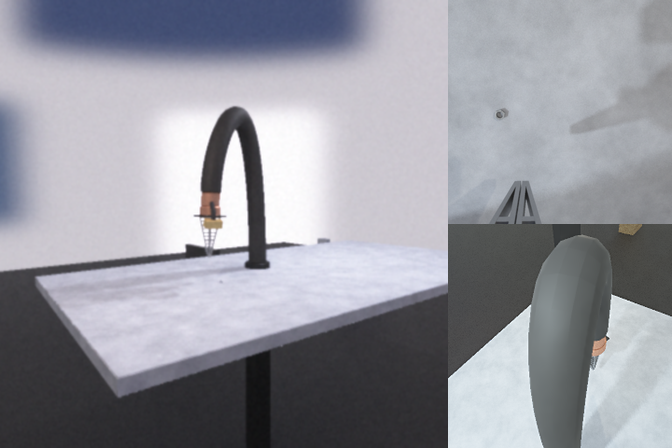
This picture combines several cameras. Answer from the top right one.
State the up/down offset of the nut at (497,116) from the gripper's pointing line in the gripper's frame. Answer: up: 32 mm
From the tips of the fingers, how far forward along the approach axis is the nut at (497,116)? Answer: approximately 68 mm
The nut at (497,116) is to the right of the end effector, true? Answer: nope
